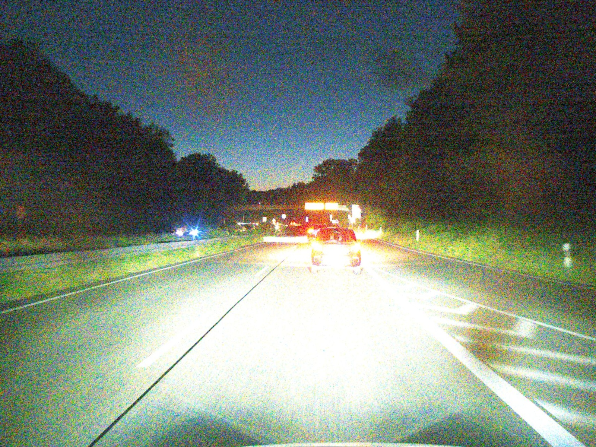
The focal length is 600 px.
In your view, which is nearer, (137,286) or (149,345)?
(149,345)

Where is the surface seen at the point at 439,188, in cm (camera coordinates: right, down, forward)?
(975, -228, 4103)

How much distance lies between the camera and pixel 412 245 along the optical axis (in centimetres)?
3966

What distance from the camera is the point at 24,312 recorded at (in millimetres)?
10727

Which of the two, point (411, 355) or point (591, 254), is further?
point (591, 254)

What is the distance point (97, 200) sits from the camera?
225ft

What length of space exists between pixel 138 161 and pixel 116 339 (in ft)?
243

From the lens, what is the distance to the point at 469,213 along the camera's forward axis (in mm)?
36679

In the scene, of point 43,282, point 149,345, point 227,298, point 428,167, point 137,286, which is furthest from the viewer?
point 428,167

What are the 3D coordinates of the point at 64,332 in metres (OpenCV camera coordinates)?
(-3.30, 1.47, 8.70)

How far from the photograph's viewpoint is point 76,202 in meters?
62.9

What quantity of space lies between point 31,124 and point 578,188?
41.4 meters

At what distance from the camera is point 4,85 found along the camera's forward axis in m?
47.1

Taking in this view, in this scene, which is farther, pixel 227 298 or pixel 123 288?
pixel 123 288

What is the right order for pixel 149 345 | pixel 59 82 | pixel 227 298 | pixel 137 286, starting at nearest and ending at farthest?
pixel 149 345 < pixel 227 298 < pixel 137 286 < pixel 59 82

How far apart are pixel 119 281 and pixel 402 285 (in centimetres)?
767

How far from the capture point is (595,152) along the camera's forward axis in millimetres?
21076

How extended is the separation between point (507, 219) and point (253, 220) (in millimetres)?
50459

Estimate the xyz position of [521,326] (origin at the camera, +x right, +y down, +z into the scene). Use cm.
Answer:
(358, 157, 946)

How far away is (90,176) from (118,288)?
193 ft

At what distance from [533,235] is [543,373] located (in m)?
22.2

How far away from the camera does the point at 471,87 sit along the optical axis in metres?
33.1

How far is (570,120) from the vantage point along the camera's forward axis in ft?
73.9
